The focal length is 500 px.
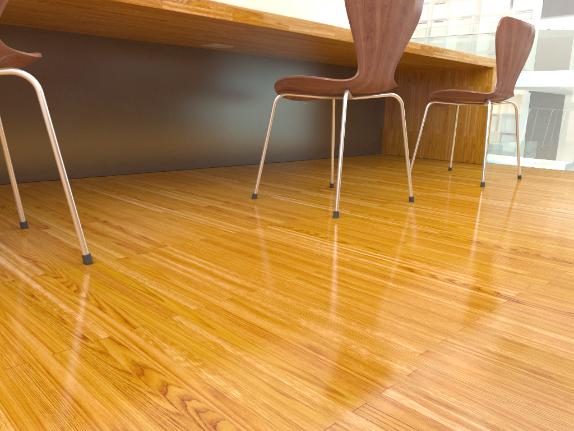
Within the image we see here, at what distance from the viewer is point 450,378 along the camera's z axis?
23.4 inches

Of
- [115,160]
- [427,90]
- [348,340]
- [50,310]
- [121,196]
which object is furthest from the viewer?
[427,90]

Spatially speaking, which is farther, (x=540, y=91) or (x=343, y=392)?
(x=540, y=91)

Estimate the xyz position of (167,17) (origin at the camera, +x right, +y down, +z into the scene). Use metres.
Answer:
(-0.36, -0.59, 1.49)

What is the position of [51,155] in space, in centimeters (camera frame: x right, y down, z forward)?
(-91, -23, 192)

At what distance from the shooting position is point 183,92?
7.47ft

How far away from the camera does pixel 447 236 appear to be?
4.15 ft

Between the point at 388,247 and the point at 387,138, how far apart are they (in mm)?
2399

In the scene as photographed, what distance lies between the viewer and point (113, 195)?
1671 millimetres

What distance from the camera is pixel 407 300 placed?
32.8 inches

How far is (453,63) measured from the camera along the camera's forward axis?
8.70 ft

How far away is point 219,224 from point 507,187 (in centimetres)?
137

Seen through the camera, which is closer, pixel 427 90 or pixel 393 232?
pixel 393 232

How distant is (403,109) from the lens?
1.63 metres

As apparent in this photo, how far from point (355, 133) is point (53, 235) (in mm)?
2365

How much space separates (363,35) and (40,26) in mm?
1146

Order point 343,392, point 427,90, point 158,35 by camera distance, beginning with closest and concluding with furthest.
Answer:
point 343,392 < point 158,35 < point 427,90

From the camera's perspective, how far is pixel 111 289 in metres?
0.84

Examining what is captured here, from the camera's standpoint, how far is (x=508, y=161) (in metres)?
2.99

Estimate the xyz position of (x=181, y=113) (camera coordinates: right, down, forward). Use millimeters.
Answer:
(-484, -469, 2290)

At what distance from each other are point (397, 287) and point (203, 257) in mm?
397

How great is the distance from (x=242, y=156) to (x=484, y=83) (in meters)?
1.50

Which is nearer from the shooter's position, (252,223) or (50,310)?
(50,310)
